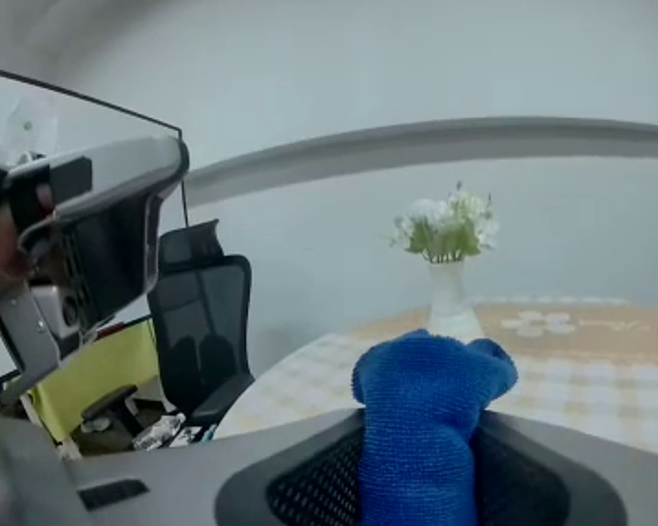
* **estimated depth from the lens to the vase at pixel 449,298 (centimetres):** 38.3
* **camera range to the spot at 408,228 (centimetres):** 40.5
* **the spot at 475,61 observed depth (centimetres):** 100.2
